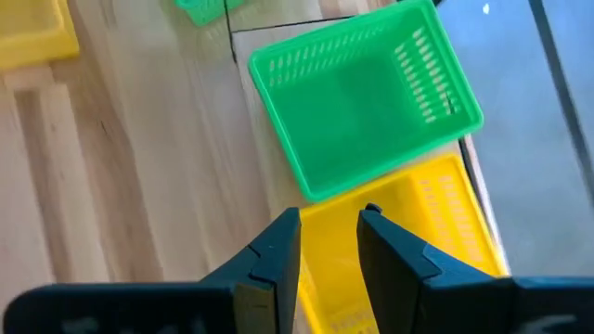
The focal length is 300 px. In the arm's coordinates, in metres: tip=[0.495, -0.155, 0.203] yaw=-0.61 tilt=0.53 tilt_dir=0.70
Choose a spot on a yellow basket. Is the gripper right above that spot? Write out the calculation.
Yellow basket: at (423, 195)
Going straight down, the gripper lands at: (282, 215)
Offset right in the image ≈ 0.130 m
Offset up in the image ≈ 0.019 m
Image right, in the arm's axes = (cos(yaw), sin(yaw)) = (cos(-0.61), sin(-0.61)) = (0.820, -0.573)
Image up, in the arm's axes = (-sin(yaw), cos(yaw)) = (0.573, 0.820)
Move = offset right × image right + offset up × image up = 0.130 × (0.820, -0.573) + 0.019 × (0.573, 0.820) = (0.117, -0.059) m
New position = tip + move = (0.495, -0.155) + (0.117, -0.059) = (0.612, -0.214) m
Distance to move = √(0.117² + (-0.059)²) = 0.131 m
Lined up (within 0.02 m)? 0.131 ≥ 0.02, so no
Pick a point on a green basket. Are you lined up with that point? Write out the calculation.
Green basket: at (364, 87)
Going straight down, the gripper lands at: (282, 215)
Offset right in the image ≈ 0.080 m
Offset up in the image ≈ 0.129 m
Image right, in the arm's axes = (cos(yaw), sin(yaw)) = (cos(-0.61), sin(-0.61)) = (0.820, -0.573)
Image up, in the arm's axes = (-sin(yaw), cos(yaw)) = (0.573, 0.820)
Move = offset right × image right + offset up × image up = 0.080 × (0.820, -0.573) + 0.129 × (0.573, 0.820) = (0.140, 0.060) m
New position = tip + move = (0.495, -0.155) + (0.140, 0.060) = (0.635, -0.095) m
Distance to move = √(0.140² + 0.060²) = 0.152 m
Lined up (within 0.02 m)? 0.152 ≥ 0.02, so no
